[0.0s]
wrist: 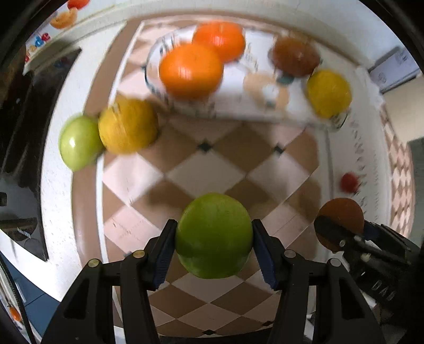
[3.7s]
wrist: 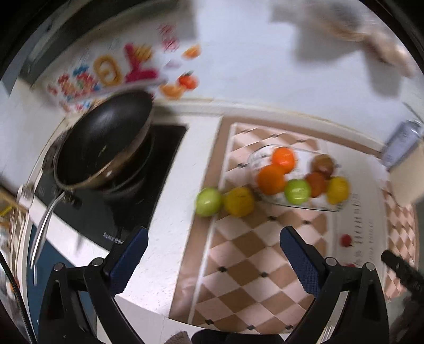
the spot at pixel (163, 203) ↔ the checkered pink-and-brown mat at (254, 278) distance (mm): 248
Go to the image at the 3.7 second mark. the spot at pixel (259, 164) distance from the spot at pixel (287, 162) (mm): 68
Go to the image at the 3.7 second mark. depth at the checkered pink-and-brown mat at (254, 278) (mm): 260
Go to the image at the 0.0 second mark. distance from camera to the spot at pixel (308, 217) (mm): 169
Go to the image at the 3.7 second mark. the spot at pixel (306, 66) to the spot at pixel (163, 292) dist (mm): 589
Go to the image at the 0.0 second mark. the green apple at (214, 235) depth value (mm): 87
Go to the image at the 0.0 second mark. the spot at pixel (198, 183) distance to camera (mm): 160
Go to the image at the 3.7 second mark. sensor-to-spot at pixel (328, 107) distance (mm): 350
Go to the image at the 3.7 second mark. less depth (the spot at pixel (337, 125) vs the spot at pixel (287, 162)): spot at pixel (287, 162)
